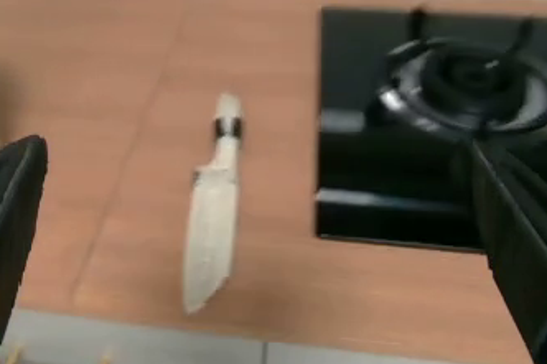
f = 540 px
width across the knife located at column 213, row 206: 4.2 centimetres.
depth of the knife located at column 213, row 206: 47.0 centimetres.
